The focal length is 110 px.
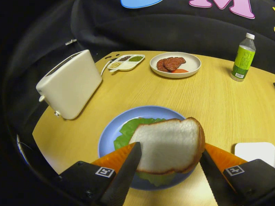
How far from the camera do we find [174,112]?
22.7 centimetres

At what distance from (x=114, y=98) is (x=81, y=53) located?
0.206 m

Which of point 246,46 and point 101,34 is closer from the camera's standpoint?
point 246,46

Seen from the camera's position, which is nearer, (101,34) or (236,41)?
(236,41)

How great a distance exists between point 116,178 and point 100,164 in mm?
30

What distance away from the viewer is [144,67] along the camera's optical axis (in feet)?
1.527

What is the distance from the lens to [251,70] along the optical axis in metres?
0.310

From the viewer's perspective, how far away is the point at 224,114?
221 mm

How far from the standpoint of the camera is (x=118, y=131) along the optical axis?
0.246 metres

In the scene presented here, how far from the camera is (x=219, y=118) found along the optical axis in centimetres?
22.0

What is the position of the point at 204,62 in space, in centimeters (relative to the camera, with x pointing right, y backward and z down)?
(29.3, -41.9, -22.1)

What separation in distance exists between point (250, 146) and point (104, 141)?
32.0 cm

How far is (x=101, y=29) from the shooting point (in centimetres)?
63.7

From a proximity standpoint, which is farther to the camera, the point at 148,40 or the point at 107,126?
the point at 148,40

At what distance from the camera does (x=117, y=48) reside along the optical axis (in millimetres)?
729

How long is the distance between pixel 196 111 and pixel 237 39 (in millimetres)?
531

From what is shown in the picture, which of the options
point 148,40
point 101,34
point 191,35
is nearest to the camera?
point 191,35

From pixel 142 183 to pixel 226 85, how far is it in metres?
0.400

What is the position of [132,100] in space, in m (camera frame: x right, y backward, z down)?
(-0.014, -0.331, -0.009)

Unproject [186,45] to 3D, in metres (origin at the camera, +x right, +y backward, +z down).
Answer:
(0.243, -0.498, -0.367)

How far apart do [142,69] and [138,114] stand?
0.890 ft

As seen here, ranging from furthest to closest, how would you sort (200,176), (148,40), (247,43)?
(148,40), (247,43), (200,176)

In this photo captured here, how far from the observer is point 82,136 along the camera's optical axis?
0.908 feet
